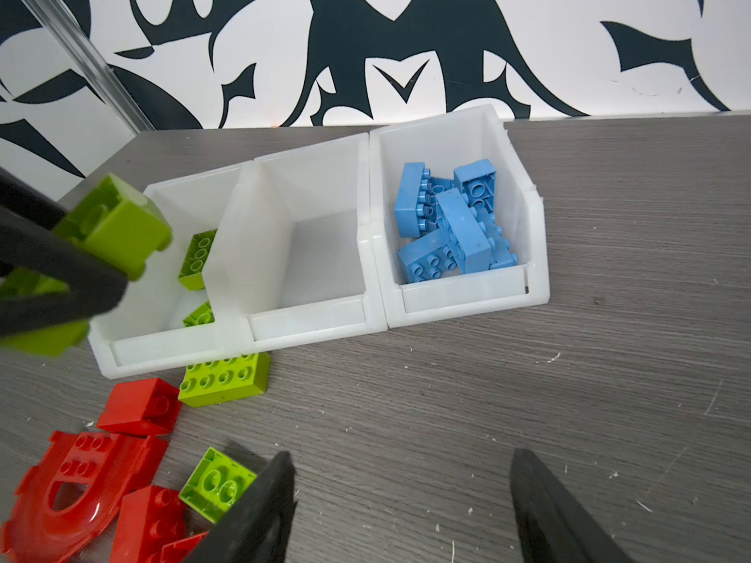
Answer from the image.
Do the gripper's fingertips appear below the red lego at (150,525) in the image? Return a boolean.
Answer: False.
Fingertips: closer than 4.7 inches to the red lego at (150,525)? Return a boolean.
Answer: False
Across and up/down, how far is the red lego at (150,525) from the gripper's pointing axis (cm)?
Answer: Left by 15.3 centimetres, then down by 12.6 centimetres.
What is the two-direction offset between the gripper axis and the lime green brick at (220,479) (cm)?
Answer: Left by 12.3 centimetres, then down by 12.5 centimetres.
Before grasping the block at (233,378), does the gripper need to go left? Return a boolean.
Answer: True
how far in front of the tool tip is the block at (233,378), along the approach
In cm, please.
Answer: 13.4 centimetres.
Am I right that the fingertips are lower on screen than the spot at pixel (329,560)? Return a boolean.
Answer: False.
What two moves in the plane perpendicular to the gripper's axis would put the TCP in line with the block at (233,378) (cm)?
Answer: Left by 13.2 centimetres, then down by 9.2 centimetres.
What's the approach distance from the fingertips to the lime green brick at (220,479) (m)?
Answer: 0.079 metres.
